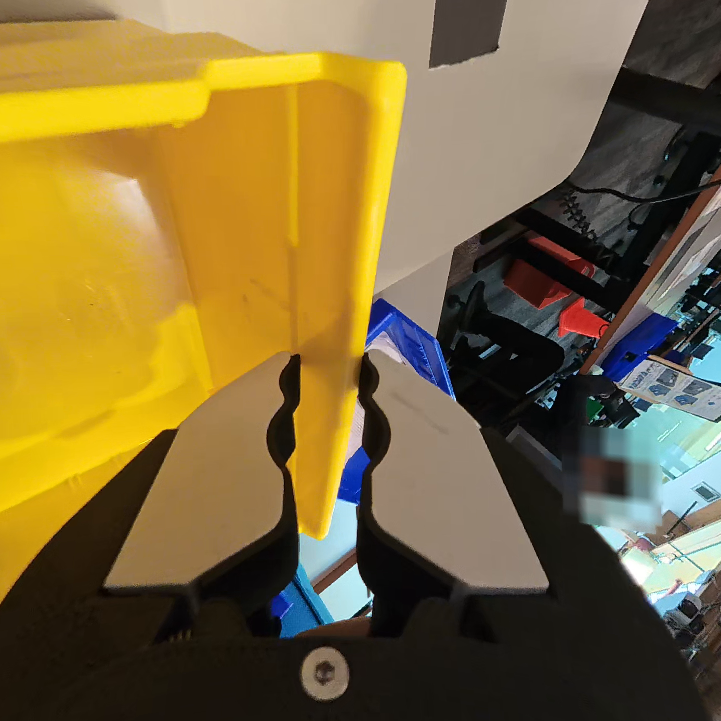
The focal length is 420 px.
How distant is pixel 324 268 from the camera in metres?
0.116

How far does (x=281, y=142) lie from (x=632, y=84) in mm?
377

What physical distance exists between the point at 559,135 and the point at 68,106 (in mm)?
345

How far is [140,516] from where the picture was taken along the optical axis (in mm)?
70

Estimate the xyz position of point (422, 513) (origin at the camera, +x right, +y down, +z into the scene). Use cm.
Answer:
(1.1, 2.7, 7.4)

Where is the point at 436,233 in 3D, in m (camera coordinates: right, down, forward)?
(0.051, -0.088, 0.300)

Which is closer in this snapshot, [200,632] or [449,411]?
[200,632]

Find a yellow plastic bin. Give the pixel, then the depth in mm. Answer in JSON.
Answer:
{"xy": [51, 264], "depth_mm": 148}

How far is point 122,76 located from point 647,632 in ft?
0.372

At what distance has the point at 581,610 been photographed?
0.060 meters

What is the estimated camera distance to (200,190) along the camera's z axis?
144mm

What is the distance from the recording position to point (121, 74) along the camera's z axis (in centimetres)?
6.7

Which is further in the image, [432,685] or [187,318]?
[187,318]

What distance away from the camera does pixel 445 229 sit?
30.3 centimetres

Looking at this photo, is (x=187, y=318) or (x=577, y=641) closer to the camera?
(x=577, y=641)

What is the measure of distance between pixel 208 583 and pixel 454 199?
281 mm

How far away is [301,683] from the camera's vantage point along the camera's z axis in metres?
0.047

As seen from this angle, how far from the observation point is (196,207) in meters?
0.151
